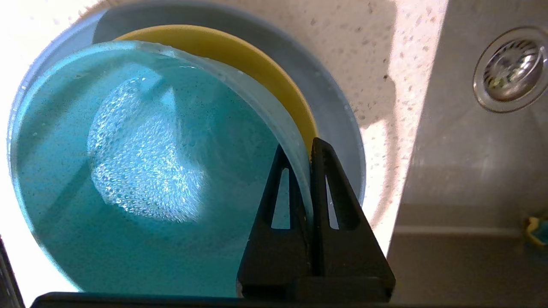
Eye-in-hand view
Q1. Straight-line distance, the pale yellow bowl near (240, 56) to the spot at pixel (517, 279)? Answer in a sentence.
A1. Measured in 3D, the distance from the pale yellow bowl near (240, 56) to the spot at pixel (517, 279) is 50.6 centimetres.

Q2. Straight-line distance, the spot at pixel (189, 201) to the spot at pixel (143, 22)? Answer in a sentence.
A2. Measured in 3D, the distance from the spot at pixel (189, 201) to the spot at pixel (143, 22) is 10.4 centimetres.

Q3. Straight-line distance, the spot at pixel (516, 203) to the spot at pixel (473, 255)? Answer in a sentence.
A3. Measured in 3D, the distance from the spot at pixel (516, 203) to the spot at pixel (473, 255) is 13.4 centimetres.

Q4. Straight-line distance, the spot at pixel (33, 39) to the spot at pixel (221, 188)? Answer in a sentence.
A4. Measured in 3D, the distance from the spot at pixel (33, 39) to the spot at pixel (221, 188) is 12.5 centimetres.

Q5. Find the depth of the pale yellow bowl near (240, 56). Answer in a sentence.
A5. Looking through the camera, the pale yellow bowl near (240, 56) is about 13.9 centimetres away.

Q6. Do you think the spot at pixel (221, 188) or the spot at pixel (516, 203) is closer to the camera? Answer in a sentence.
A6. Of the spot at pixel (221, 188) and the spot at pixel (516, 203), the shallower in depth is the spot at pixel (221, 188).

Q7. From this vantage point, how far off is the spot at pixel (473, 255)? Answer in a sentence.
A7. From where the picture was taken, the spot at pixel (473, 255) is about 43.3 centimetres away.

